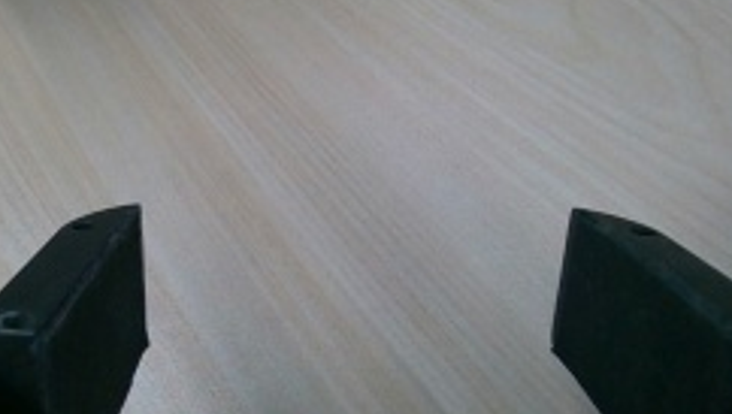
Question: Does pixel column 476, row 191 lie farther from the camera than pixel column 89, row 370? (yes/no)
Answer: Yes

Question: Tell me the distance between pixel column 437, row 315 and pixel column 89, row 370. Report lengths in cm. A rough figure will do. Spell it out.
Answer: Nine centimetres

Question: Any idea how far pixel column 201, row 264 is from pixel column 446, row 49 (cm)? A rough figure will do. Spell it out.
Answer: Nine centimetres

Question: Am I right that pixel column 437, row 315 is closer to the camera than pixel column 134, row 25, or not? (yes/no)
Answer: Yes

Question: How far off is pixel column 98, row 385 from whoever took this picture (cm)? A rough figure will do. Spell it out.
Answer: Eight centimetres

